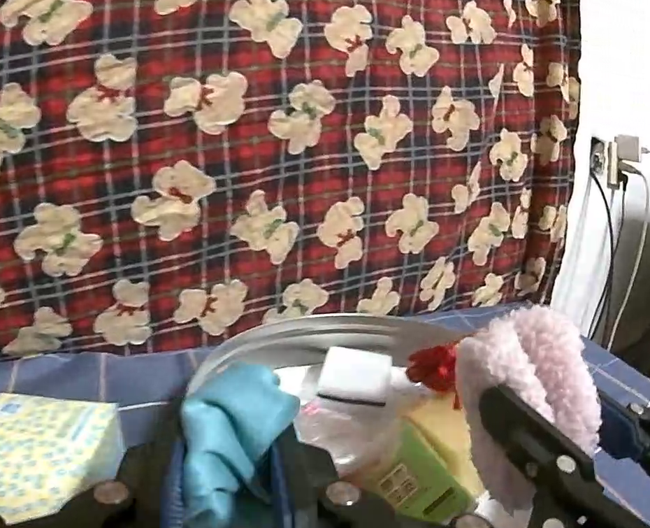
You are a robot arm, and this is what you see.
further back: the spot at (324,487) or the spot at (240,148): The spot at (240,148).
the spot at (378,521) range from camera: 7.0 centimeters.
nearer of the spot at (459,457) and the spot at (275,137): The spot at (459,457).
